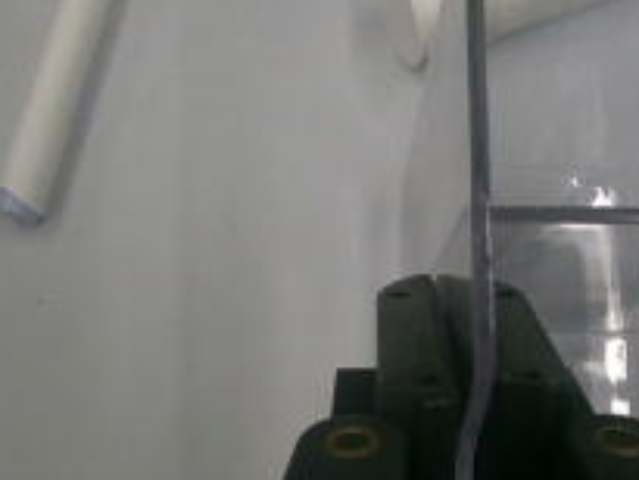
**Question:** Which is farther out, pixel (400, 441) or pixel (565, 29)?
**Answer:** pixel (565, 29)

**Question:** What's the camera's distance to pixel (497, 88)? Answer in cm.
**Answer:** 20

**Question:** Camera distance of pixel (63, 63)? Answer in cm.
**Answer:** 19

**Question:** What is the Euclidean distance between pixel (344, 216) and pixel (20, 257)? Answer in cm.
**Answer:** 9

**Question:** Work out how far pixel (20, 257) is from the camera's viewpoint. Answer in cm.
**Answer:** 19

